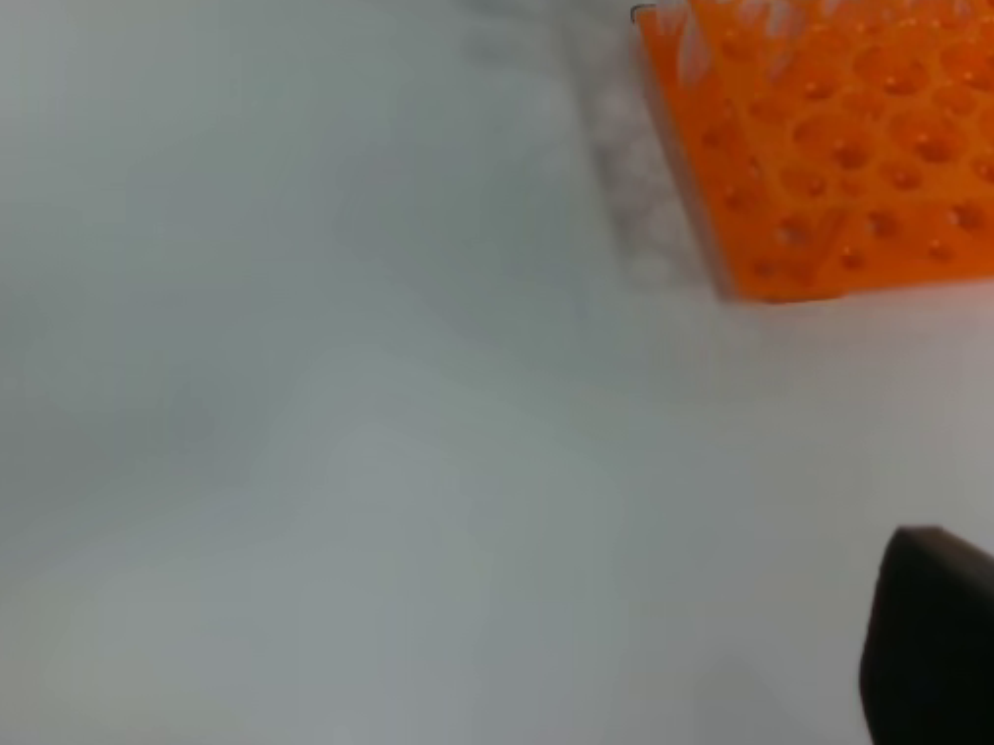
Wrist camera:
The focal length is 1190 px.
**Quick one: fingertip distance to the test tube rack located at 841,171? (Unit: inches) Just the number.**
12.7

